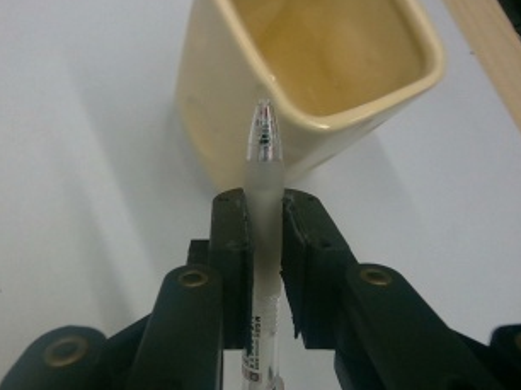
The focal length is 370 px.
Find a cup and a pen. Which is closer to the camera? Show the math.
Cup: at (337, 55), depth ≈ 19.1 cm
Pen: at (264, 166), depth ≈ 9.3 cm
Depths: 9.3 < 19.1
Closer to the camera: pen
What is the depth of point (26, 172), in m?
0.20
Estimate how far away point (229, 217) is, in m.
0.09
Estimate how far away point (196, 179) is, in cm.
22.5
